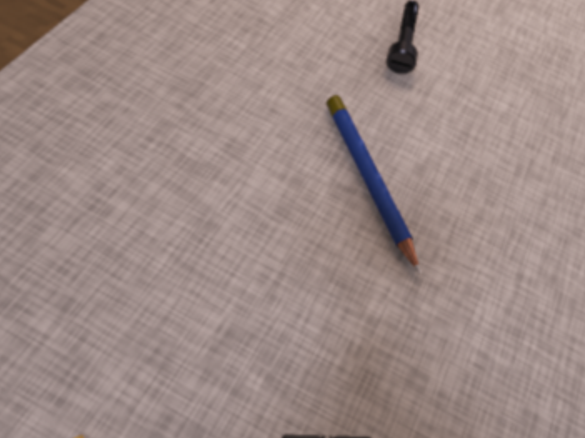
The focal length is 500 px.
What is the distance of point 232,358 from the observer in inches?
10.53

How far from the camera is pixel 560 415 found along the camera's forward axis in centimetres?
26.6

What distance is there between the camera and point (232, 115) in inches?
13.52

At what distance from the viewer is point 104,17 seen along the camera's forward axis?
37.3 cm

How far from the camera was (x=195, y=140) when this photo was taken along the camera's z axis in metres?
0.331

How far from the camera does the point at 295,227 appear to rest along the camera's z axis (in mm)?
308

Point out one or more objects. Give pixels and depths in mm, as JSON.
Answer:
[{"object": "marker", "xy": [372, 179], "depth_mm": 317}, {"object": "bolt", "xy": [404, 47], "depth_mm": 359}]

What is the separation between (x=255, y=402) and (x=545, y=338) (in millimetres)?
174

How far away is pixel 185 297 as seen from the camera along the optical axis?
281 millimetres

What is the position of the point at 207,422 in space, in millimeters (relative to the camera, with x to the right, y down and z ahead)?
(-41, 101, 252)

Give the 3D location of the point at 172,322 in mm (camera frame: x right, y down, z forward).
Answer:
(-63, 55, 274)

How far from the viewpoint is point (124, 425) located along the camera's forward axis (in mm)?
248
